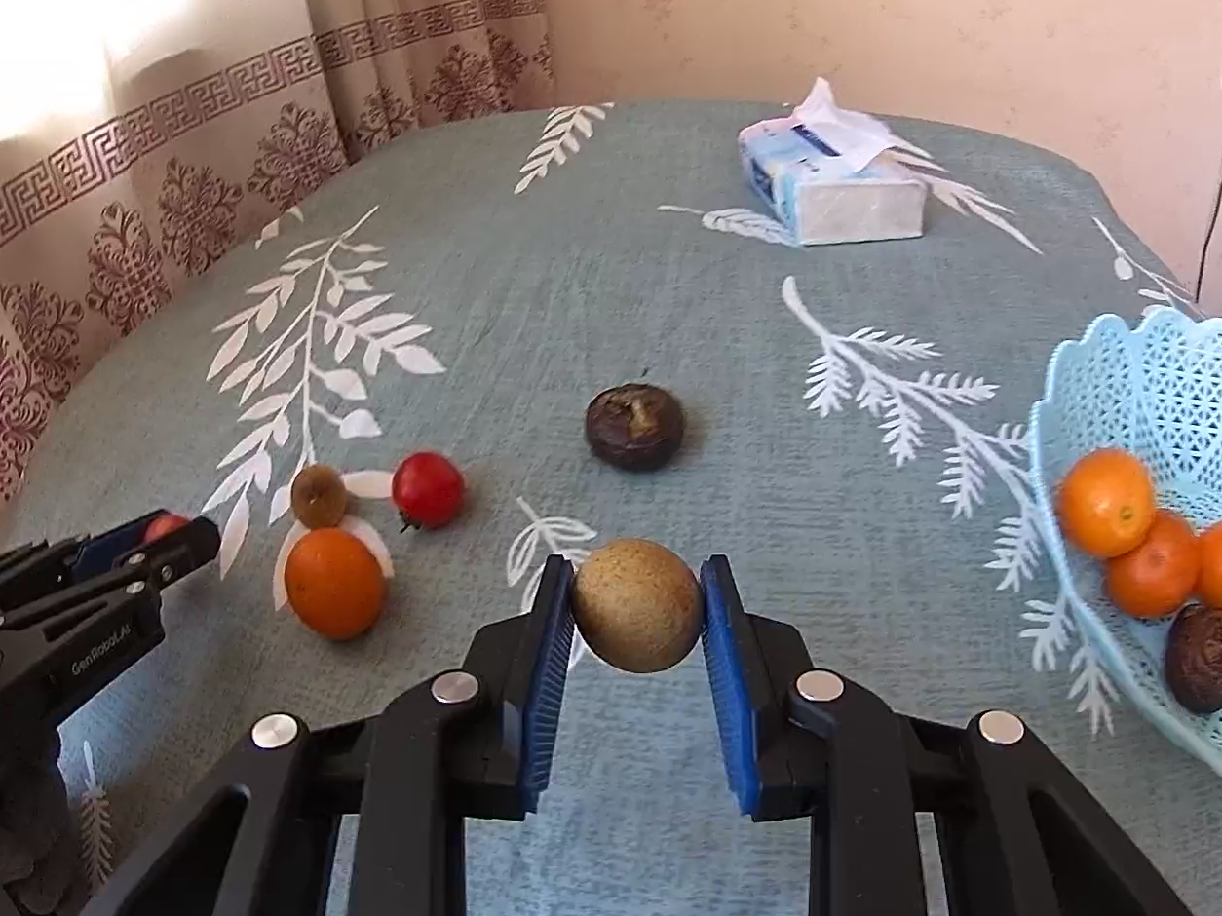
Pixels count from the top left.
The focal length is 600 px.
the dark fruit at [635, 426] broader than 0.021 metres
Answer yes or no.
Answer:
Yes
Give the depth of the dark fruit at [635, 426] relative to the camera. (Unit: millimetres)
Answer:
I'd say 226 millimetres.
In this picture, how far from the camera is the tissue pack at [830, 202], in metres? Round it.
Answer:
About 0.33 metres.
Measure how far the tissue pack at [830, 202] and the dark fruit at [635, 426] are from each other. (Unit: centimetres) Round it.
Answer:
roughly 21 centimetres
